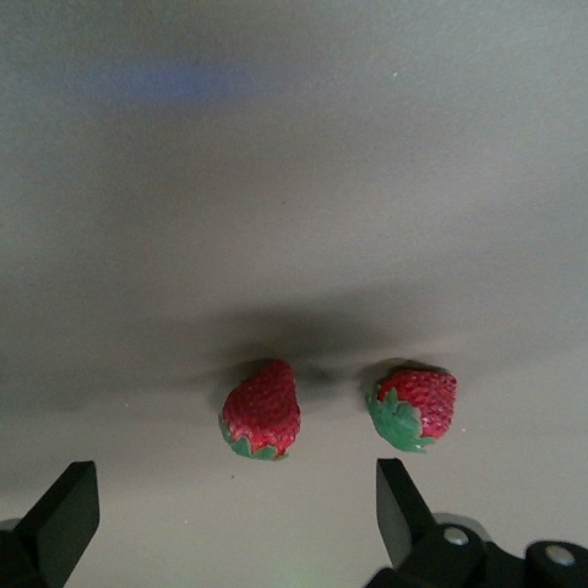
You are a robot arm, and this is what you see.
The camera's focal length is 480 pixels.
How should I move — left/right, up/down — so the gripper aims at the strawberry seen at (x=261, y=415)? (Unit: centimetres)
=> Right: 0.8 centimetres, then up: 1.4 centimetres.
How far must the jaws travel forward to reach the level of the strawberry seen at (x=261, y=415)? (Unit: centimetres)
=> 1.3 centimetres.
